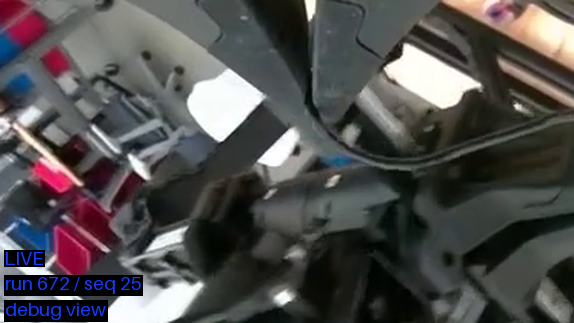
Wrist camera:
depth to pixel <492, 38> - 54.5 centimetres
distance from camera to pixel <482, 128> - 17.0 centimetres
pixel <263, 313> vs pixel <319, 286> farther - pixel <263, 313>
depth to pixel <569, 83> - 51.4 centimetres
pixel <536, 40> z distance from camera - 52.1 centimetres
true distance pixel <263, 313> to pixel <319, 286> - 5.4 centimetres
